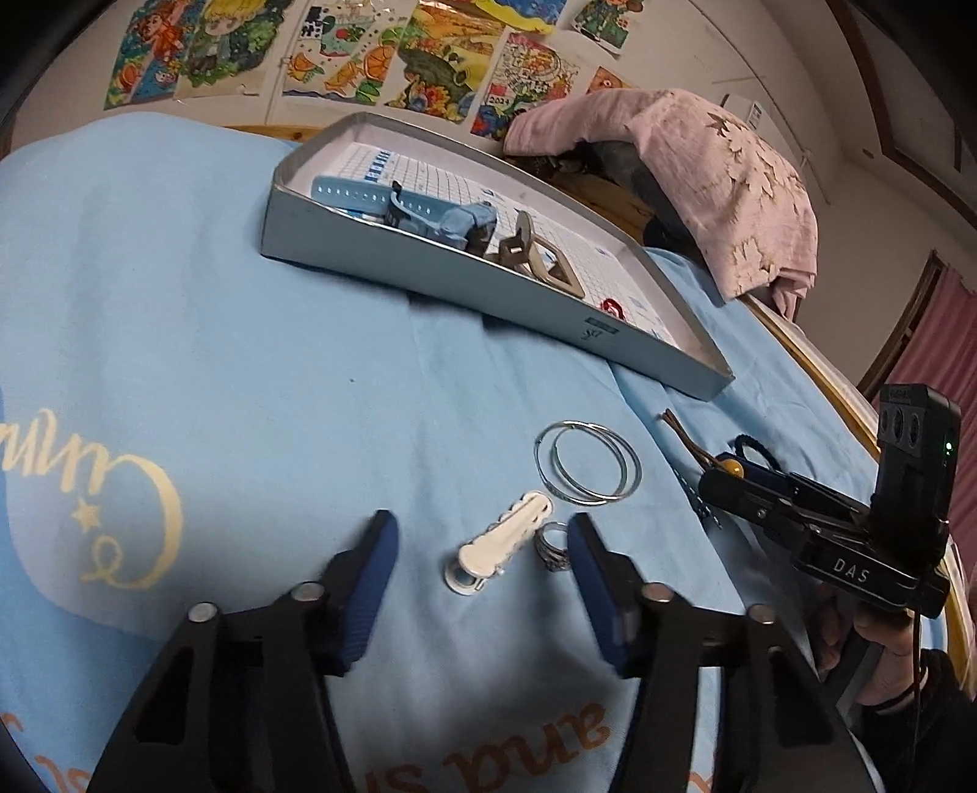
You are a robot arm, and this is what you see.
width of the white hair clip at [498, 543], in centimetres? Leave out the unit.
1.2
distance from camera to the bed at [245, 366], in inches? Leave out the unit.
4.3
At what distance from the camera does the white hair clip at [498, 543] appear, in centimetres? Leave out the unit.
11.2
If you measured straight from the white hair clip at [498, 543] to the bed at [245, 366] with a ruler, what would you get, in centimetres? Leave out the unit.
10.4
